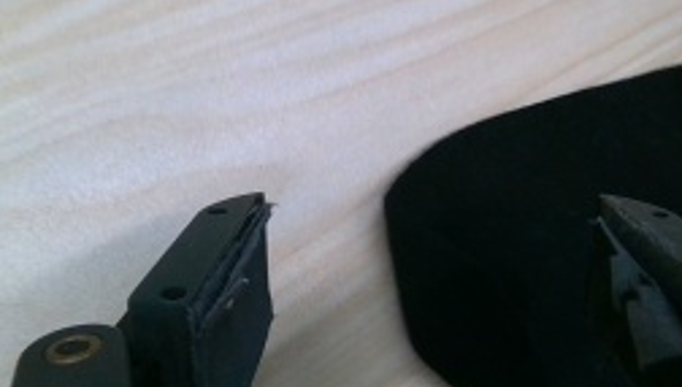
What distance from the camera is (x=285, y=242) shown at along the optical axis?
13.1 cm

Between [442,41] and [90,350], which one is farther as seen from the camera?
[442,41]

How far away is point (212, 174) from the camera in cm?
13.4

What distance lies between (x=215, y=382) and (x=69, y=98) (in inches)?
3.37

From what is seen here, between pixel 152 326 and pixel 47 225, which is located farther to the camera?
pixel 47 225

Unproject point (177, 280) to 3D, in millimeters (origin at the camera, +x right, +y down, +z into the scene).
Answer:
(-20, 11, 75)

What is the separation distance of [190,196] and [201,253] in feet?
0.170

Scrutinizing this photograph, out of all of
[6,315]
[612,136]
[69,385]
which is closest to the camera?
[69,385]

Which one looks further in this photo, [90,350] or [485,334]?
[485,334]

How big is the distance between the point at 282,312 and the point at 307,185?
30 mm

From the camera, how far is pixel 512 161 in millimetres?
148

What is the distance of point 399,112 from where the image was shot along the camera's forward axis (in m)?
0.148

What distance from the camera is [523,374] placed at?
130 mm

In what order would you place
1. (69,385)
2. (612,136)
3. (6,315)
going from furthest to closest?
(612,136) → (6,315) → (69,385)

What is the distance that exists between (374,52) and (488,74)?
0.032 m

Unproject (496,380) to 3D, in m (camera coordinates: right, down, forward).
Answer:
(0.035, 0.042, 0.129)

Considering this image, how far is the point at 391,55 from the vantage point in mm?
153

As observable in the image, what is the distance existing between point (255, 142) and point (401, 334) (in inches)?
2.17

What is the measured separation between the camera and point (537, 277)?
0.421 feet

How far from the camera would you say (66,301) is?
0.120 meters

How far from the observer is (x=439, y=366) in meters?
0.128

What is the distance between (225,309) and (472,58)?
4.19 inches

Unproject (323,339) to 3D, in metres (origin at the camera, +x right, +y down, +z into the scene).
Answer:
(-0.004, 0.031, 0.126)
